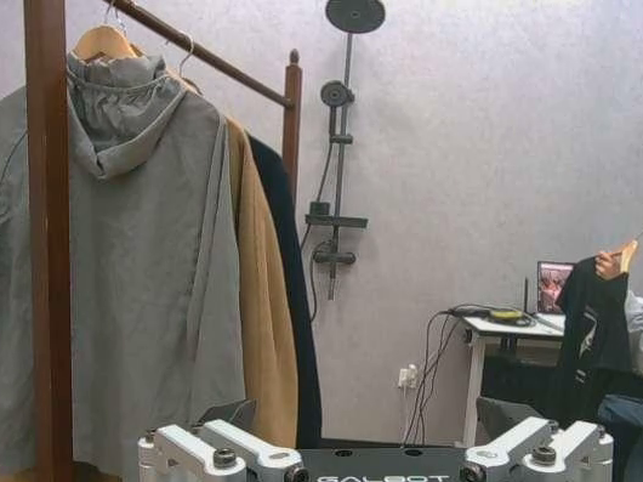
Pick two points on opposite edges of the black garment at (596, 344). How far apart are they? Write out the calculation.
Physical span ≈ 19.0 cm
Edge pixels: (563, 340), (629, 348)
Apparent span = √((629 - 563)² + (348 - 340)²) = 66 px
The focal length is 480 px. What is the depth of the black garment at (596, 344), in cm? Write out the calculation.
Depth = focal length × physical span / apparent span = 480 × 19.0 / 66 = 138.2 cm
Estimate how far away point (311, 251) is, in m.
2.20
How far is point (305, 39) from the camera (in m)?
2.11
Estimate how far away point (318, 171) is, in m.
2.18
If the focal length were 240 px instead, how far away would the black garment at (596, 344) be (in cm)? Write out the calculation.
Depth = focal length × physical span / apparent span = 240 × 19.0 / 66 = 69.1 cm
